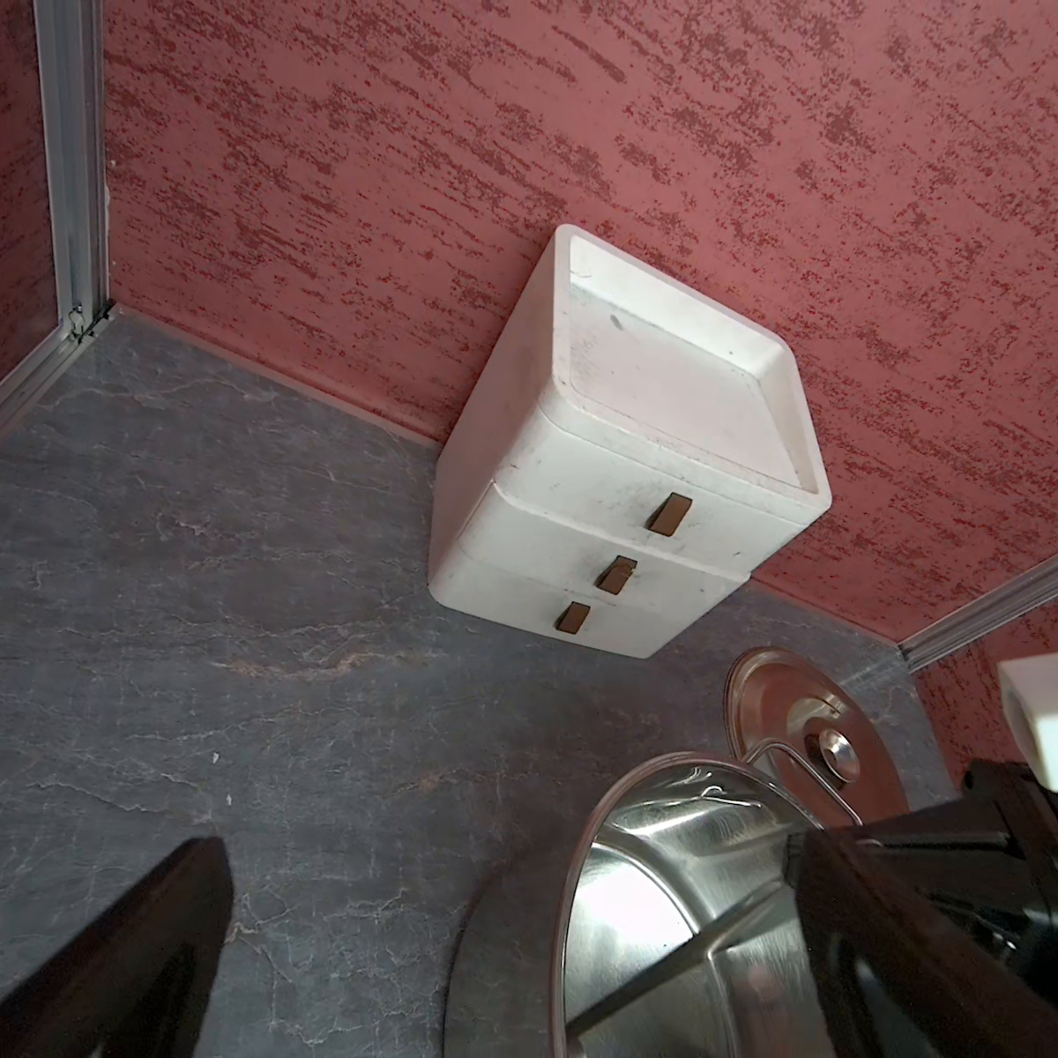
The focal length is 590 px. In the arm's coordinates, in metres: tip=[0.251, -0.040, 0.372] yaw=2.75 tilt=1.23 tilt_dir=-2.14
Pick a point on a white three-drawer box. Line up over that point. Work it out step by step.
White three-drawer box: at (629, 465)
Spot straight below the gripper: (229, 1023)
Gap right in the picture ≈ 0.165 m
Gap up in the picture ≈ 0.298 m
Picture right, in the arm's axes = (cos(yaw), sin(yaw)) = (cos(2.75), sin(2.75)) = (-0.924, 0.382)
Picture up, in the arm's axes = (-sin(yaw), cos(yaw)) = (-0.382, -0.924)
Move = gap right · picture right + gap up · picture up = 0.165 · (-0.924, 0.382) + 0.298 · (-0.382, -0.924) = (-0.266, -0.212) m
Target = tip + move = (0.251, -0.040) + (-0.266, -0.212) = (-0.015, -0.252) m
Length of the move = √((-0.266)² + (-0.212)²) = 0.340 m
Lined up already (within 0.02 m)? 0.340 ≥ 0.02, so no
